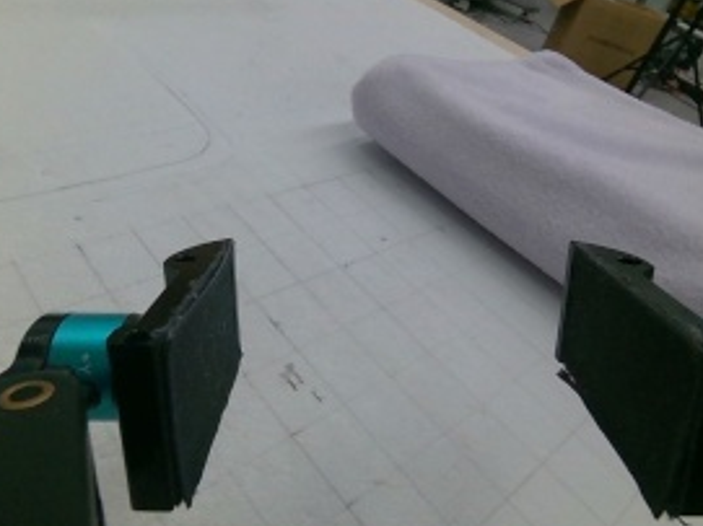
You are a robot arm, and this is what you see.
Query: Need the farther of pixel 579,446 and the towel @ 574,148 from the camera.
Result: The towel @ 574,148
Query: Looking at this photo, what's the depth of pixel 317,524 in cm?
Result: 13.8 cm
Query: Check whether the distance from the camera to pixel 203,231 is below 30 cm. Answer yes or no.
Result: Yes
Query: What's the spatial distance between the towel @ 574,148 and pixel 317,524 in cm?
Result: 18.4 cm
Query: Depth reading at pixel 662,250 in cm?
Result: 20.5 cm
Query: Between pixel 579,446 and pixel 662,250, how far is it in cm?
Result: 8.0 cm
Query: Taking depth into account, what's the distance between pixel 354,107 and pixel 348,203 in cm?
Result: 5.9 cm
